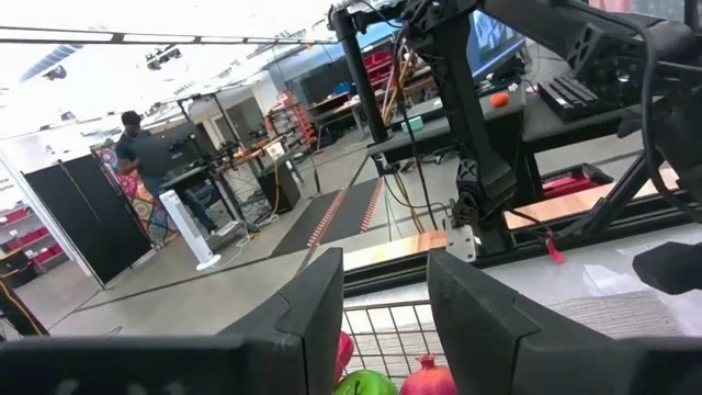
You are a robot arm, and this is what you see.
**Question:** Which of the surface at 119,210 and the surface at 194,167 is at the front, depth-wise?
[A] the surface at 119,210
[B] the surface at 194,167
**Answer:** [B] the surface at 194,167

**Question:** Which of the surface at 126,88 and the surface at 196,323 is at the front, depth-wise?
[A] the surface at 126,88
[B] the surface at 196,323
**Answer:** [B] the surface at 196,323

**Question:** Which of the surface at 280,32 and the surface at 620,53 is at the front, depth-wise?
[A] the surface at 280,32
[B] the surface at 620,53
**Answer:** [B] the surface at 620,53

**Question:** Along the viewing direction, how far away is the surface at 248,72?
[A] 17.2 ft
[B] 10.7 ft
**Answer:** [A] 17.2 ft

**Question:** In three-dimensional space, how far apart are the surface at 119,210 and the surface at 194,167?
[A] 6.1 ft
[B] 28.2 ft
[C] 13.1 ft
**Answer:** [A] 6.1 ft

